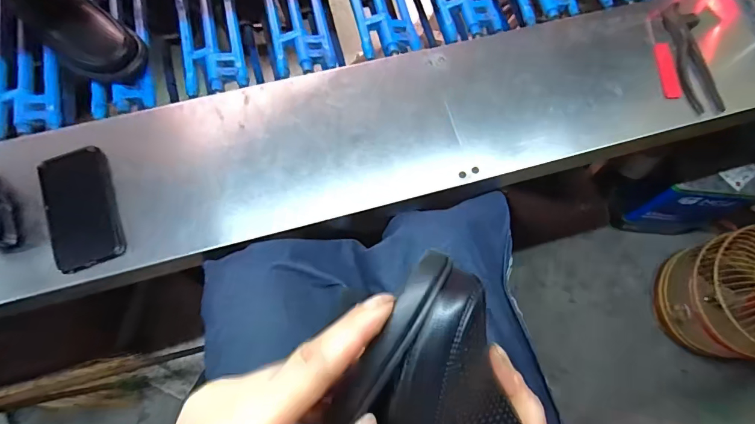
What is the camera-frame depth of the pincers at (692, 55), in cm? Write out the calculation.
Opposite edges: (673, 3), (704, 113)
Real size parallel to the image plane: about 17.8 cm
Size in pixels = sqrt((704 - 673)^2 + (113 - 3)^2) = 114 px
Focal length: about 390 px
Depth = focal length * real size / size in pixels = 390 * 17.8 / 114 = 60.9 cm
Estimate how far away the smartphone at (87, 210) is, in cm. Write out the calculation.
Opposite edges: (68, 152), (93, 266)
Real size parallel to the image plane: about 15.4 cm
Size in pixels = sqrt((93 - 68)^2 + (266 - 152)^2) = 117 px
Depth = focal length * real size / size in pixels = 390 * 15.4 / 117 = 51.3 cm
